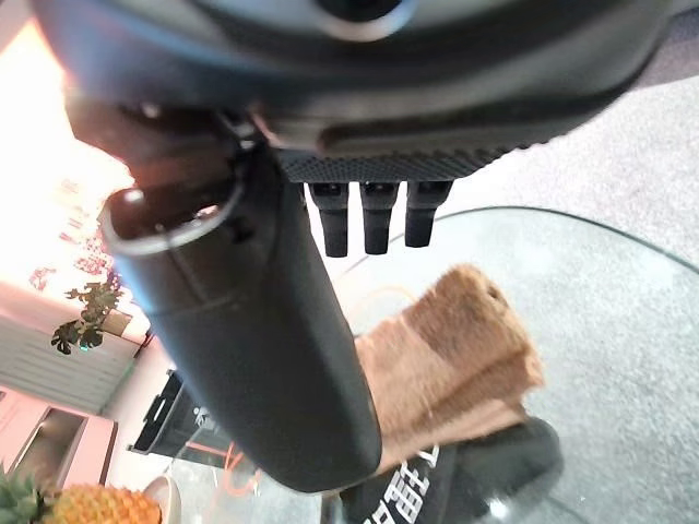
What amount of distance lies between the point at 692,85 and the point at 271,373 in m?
0.88

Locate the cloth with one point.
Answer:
(459, 360)

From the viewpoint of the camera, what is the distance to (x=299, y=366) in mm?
74

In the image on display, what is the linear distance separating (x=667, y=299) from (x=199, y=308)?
0.59 metres

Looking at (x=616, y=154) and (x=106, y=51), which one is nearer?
(x=106, y=51)

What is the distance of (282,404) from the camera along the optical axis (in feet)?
0.26

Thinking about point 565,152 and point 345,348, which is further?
point 565,152

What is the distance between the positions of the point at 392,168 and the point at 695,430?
49.0 cm

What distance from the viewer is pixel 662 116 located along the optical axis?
59.5 centimetres

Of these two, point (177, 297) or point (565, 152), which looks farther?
point (565, 152)

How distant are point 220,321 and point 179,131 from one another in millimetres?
32

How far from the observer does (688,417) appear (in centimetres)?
35.3

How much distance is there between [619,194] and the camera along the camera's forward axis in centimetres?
58.4

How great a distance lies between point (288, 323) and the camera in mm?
68

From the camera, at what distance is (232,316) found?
0.06m

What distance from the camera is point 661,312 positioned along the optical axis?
435mm

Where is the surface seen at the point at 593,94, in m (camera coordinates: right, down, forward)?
(0.035, -0.025, 0.047)

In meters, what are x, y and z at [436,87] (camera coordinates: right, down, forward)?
(0.012, -0.025, 0.046)
